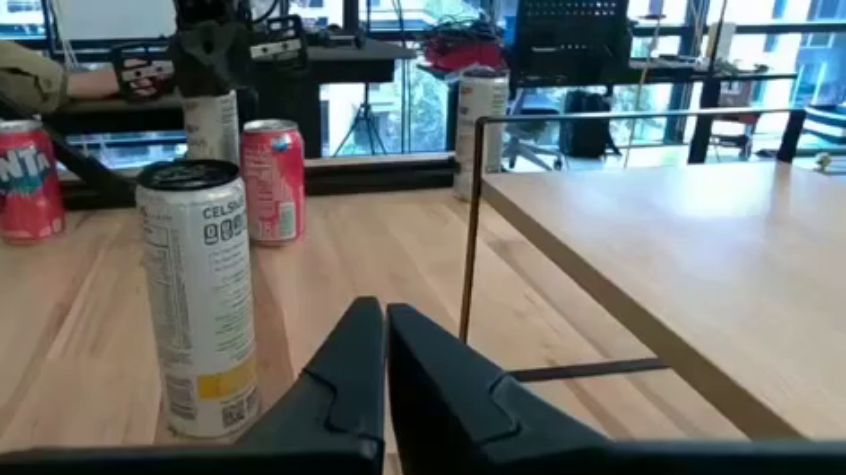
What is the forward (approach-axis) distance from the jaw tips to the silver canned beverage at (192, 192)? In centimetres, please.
Looks like 17.7 centimeters.
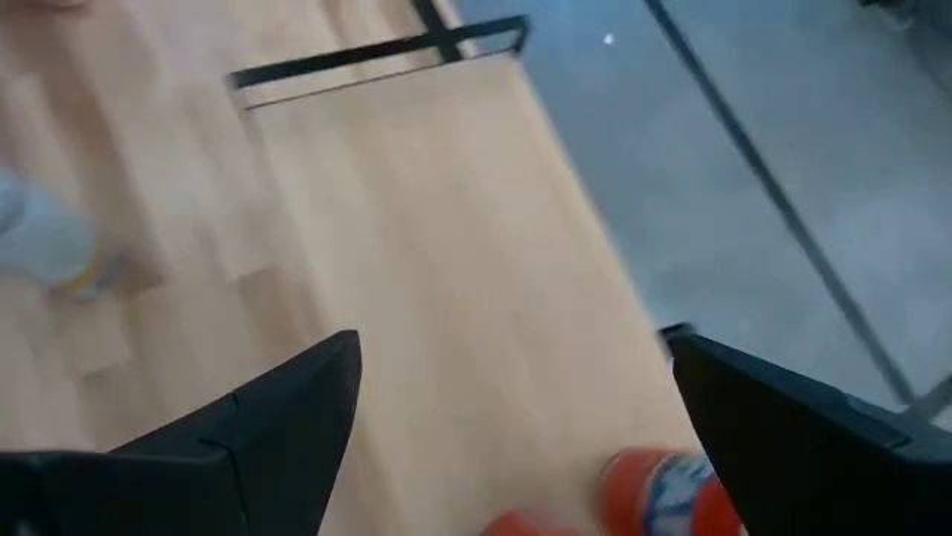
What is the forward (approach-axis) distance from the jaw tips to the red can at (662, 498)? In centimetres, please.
Looks like 8.3 centimeters.
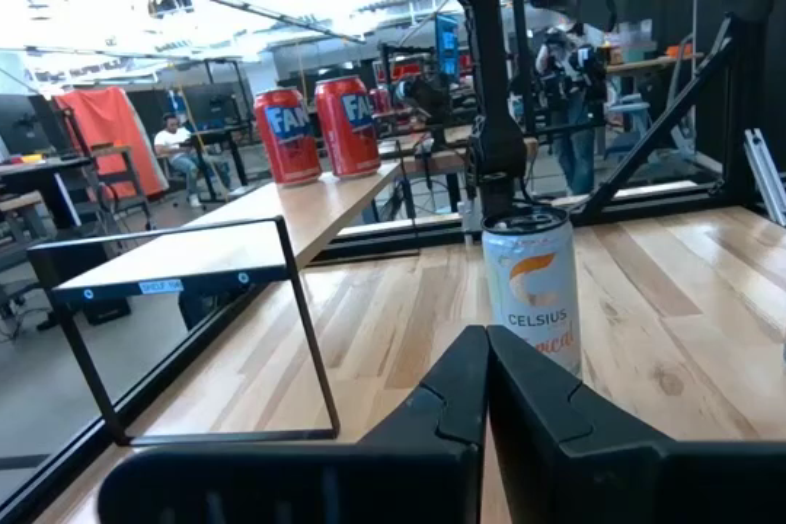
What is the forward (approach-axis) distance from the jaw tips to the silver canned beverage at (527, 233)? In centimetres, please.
Looks like 17.2 centimeters.
